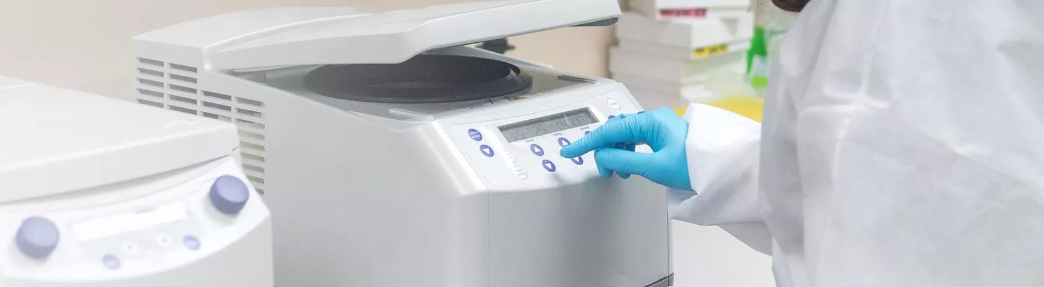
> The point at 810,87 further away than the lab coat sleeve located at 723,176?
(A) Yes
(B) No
B
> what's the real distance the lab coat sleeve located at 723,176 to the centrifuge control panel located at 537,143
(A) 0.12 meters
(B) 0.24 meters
B
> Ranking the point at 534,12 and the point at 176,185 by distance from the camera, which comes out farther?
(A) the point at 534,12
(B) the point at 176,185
A
